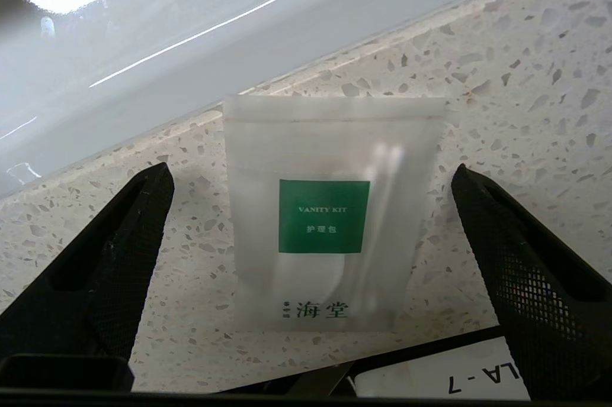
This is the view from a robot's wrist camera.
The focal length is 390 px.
- the puffy white packet width across (centimetres): 6.8
- direct distance the puffy white packet at (330, 156)–the white sink basin at (54, 70) (centimetres): 21.4
- deeper of the puffy white packet and the white sink basin: white sink basin
